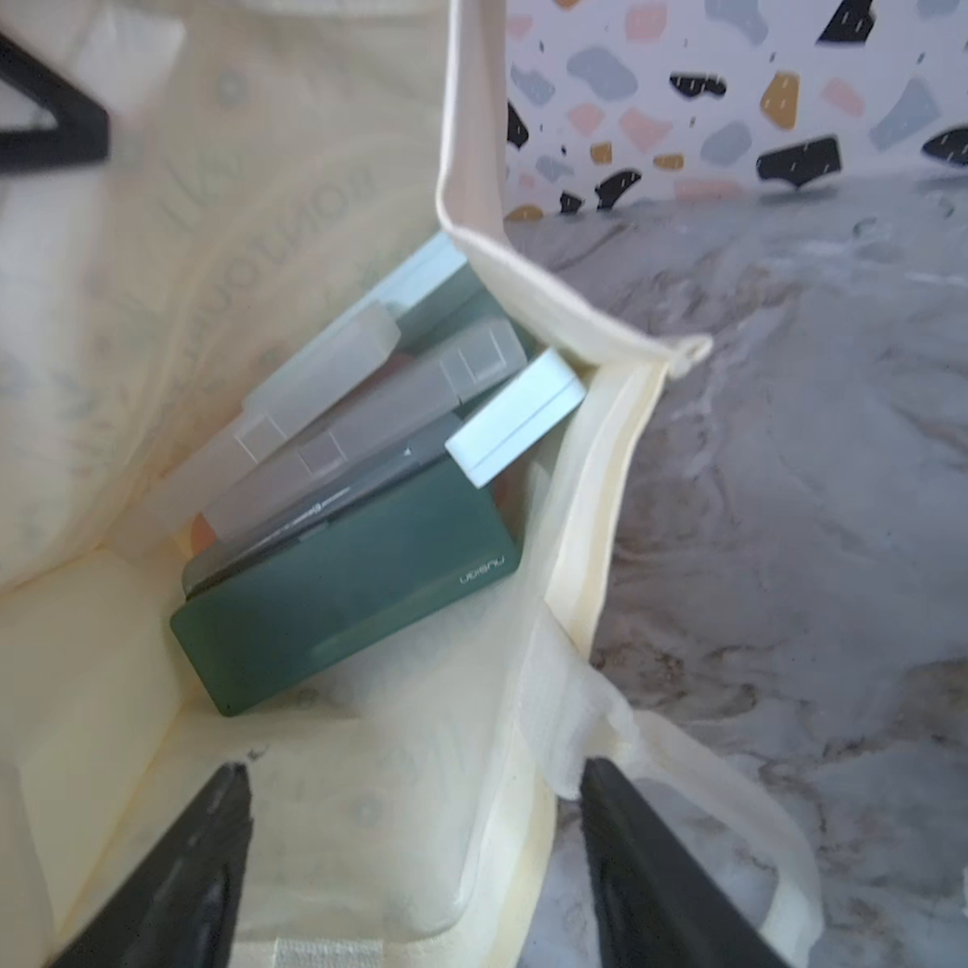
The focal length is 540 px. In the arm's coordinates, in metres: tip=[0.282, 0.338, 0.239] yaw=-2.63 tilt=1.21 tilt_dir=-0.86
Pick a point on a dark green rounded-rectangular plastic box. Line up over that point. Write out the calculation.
Dark green rounded-rectangular plastic box: at (348, 603)
Going straight down, the gripper lands at: (643, 905)
Error right in the picture ≈ -0.100 m
Error up in the picture ≈ 0.114 m
Picture right, in the arm's axes = (cos(yaw), sin(yaw)) = (cos(-2.63), sin(-2.63)) = (-0.872, -0.490)
Picture up, in the arm's axes = (-sin(yaw), cos(yaw)) = (0.490, -0.872)
Move = error right × picture right + error up × picture up = -0.100 × (-0.872, -0.490) + 0.114 × (0.490, -0.872) = (0.143, -0.050) m
Target = tip + move = (0.282, 0.338) + (0.143, -0.050) = (0.425, 0.288) m
Length of the move = √(0.143² + (-0.050)²) = 0.151 m
Already lined up (within 0.02 m)? 0.151 ≥ 0.02, so no
